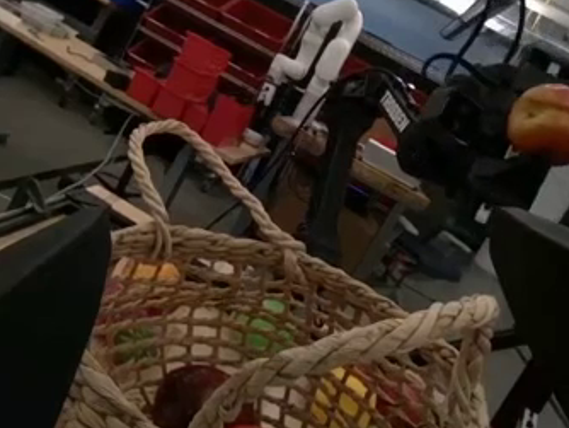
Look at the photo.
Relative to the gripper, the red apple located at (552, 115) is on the right.
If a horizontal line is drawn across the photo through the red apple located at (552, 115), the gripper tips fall below it.
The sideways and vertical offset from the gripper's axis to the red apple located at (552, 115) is 222 millimeters to the right and 74 millimeters down.
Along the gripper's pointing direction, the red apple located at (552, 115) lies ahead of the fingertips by 322 millimeters.
